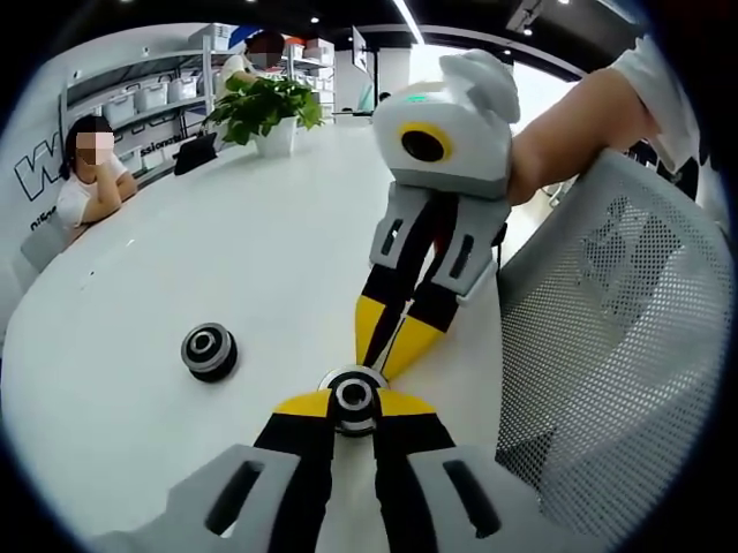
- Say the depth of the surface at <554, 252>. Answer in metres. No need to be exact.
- Looks like 0.18 m.
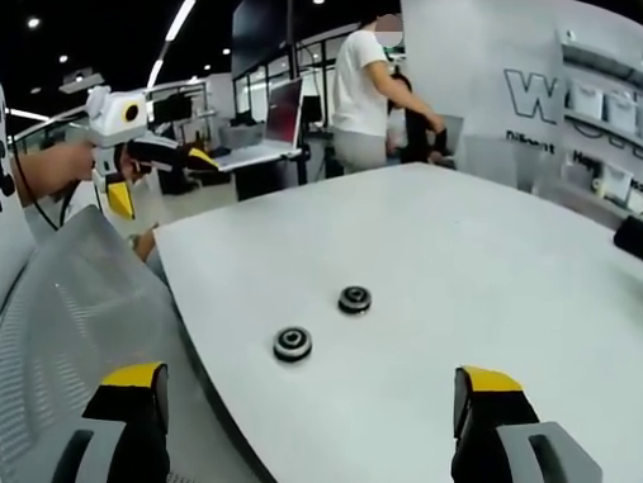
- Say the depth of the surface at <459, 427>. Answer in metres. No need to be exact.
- Looks like 0.07 m.
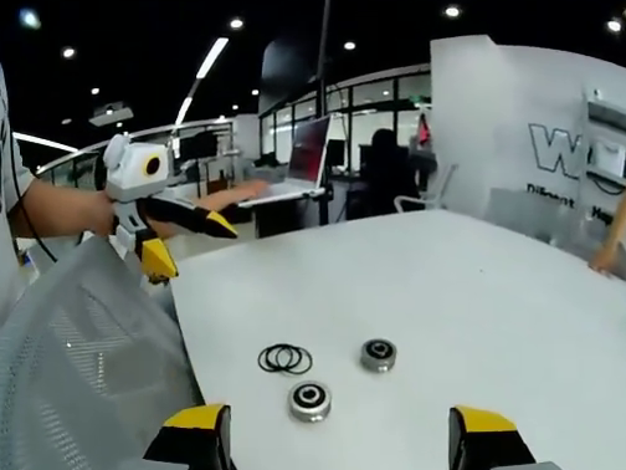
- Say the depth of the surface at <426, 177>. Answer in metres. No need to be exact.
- Looks like 2.54 m.
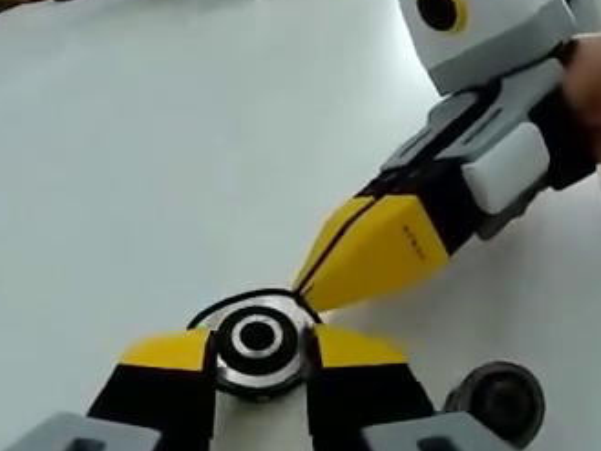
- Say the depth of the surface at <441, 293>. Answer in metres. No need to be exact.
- Looks like 0.19 m.
